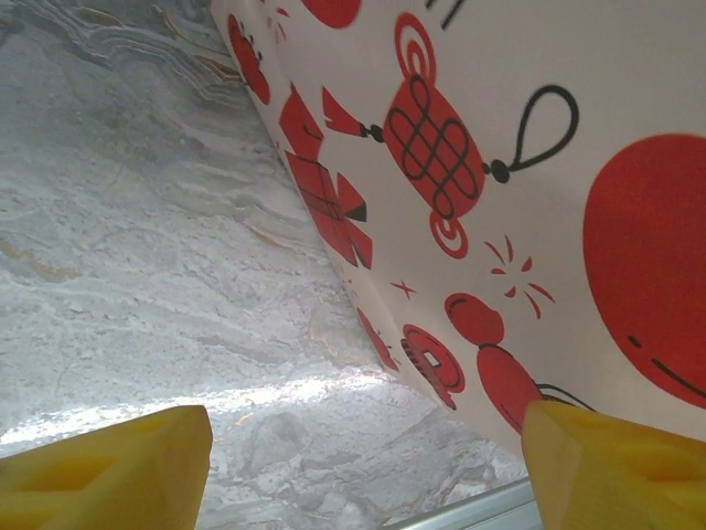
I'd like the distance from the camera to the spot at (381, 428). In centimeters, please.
26.1 centimeters
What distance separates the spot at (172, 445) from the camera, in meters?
0.077 meters
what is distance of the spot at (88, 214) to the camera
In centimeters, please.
18.4 centimeters
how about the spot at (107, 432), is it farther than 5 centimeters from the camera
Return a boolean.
True
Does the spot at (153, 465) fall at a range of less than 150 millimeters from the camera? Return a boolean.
True
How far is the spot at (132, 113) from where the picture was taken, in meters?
0.188 meters
